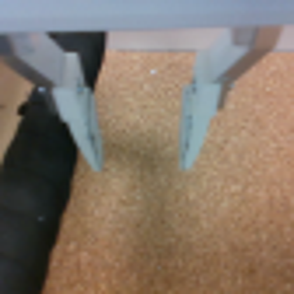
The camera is 28 cm above the table.
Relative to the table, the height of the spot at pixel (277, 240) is 0 cm.
